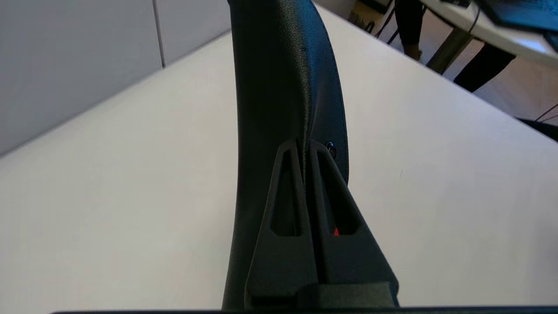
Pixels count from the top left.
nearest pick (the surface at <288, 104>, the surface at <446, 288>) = The surface at <288, 104>
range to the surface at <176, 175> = 32 centimeters
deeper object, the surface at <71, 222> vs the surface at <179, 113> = The surface at <179, 113>
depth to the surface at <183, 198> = 31 centimeters
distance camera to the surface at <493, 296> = 32 centimeters
